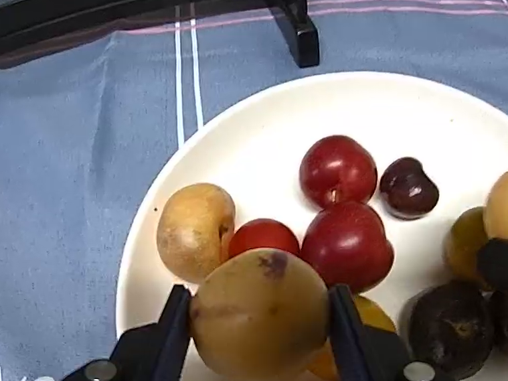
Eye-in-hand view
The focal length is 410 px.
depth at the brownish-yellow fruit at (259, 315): 4.0 in
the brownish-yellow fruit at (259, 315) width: 1.5 in
